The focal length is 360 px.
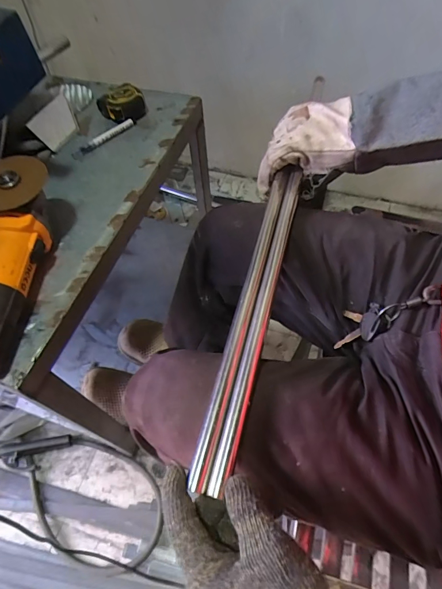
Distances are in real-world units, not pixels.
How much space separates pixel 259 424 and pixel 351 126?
35.5 centimetres

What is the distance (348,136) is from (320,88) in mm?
255

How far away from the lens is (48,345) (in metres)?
0.453

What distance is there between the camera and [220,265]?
19.60 inches

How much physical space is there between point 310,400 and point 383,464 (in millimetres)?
78

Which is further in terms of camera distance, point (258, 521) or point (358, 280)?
point (358, 280)

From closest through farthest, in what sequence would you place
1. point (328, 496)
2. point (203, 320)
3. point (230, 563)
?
point (230, 563), point (328, 496), point (203, 320)

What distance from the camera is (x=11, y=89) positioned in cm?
63.4

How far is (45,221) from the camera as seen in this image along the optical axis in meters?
0.491

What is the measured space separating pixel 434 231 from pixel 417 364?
0.198 metres

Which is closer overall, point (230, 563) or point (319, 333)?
point (230, 563)

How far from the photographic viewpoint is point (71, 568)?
764 millimetres

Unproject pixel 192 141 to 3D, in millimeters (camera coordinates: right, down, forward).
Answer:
(-59, -317, 747)

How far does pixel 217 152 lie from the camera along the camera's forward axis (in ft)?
4.514

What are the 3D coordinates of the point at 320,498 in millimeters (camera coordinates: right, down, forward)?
(87, 180, 318)

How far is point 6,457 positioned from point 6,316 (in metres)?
0.601

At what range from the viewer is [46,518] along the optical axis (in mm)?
803

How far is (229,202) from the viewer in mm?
1334

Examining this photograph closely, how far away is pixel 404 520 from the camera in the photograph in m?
0.307

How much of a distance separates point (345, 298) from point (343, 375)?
0.102 metres

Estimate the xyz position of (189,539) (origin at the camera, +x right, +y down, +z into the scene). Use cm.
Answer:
(-2.3, 17.9, 26.4)

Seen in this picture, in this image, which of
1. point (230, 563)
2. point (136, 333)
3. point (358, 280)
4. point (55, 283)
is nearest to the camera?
point (230, 563)
